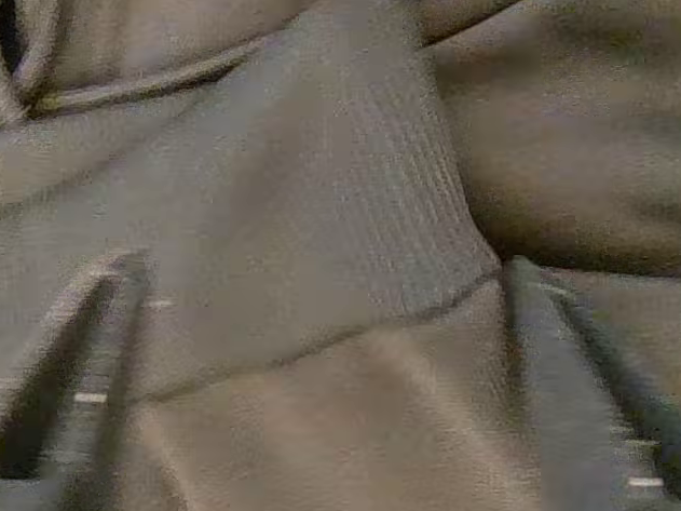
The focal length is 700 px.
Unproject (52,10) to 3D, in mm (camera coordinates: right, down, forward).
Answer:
(-68, -58, 161)

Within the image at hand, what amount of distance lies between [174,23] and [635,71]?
100 millimetres

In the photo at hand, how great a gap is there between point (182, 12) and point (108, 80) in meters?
0.025

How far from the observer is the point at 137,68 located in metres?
0.167

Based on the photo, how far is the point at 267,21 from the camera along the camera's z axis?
15.7cm

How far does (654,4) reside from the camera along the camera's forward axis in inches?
5.61

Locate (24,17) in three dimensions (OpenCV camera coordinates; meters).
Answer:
(-0.076, -0.057, 0.163)

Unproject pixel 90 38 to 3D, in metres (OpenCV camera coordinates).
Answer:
(-0.061, -0.052, 0.166)

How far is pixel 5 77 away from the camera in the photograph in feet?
0.543

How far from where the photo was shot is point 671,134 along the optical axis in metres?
0.151

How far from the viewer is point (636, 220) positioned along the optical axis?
0.153 metres

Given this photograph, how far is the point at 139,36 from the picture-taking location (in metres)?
0.165

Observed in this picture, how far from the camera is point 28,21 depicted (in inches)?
6.42

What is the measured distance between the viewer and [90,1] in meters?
0.163
